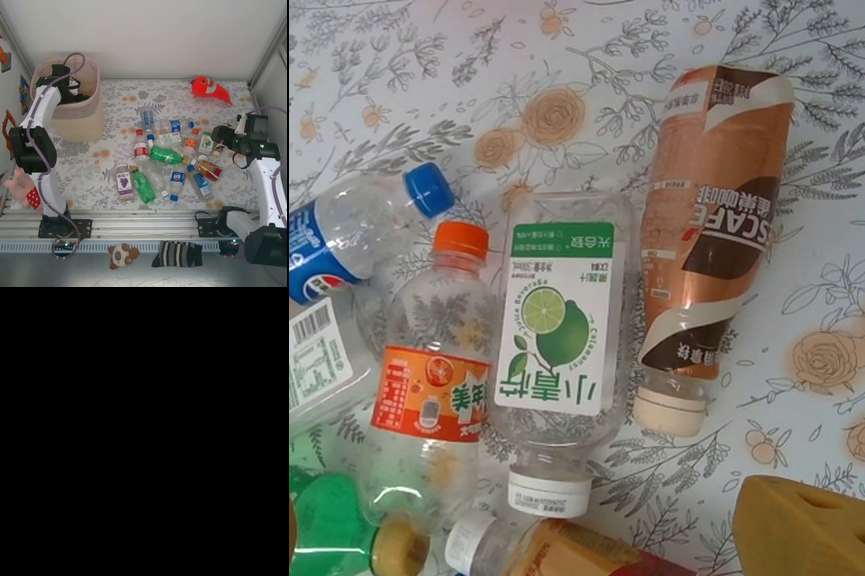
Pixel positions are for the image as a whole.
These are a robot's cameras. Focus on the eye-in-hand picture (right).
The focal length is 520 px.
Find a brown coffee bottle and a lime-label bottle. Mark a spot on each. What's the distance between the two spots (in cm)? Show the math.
Brown coffee bottle: at (708, 224), depth ≈ 21.9 cm
Lime-label bottle: at (556, 342), depth ≈ 24.9 cm
Difference in the image plane ≈ 8.0 cm
Depth difference = 24.9 - 21.9 = 3.0 cm
Straight-line distance = √(difference in the image plane² + depth difference²) = √(8.0² + 3.0²) = 8.5 cm
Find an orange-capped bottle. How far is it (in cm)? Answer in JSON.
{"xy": [438, 382], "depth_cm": 25.5}
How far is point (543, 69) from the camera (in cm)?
32.7
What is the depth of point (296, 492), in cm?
27.4
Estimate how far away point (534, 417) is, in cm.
24.4
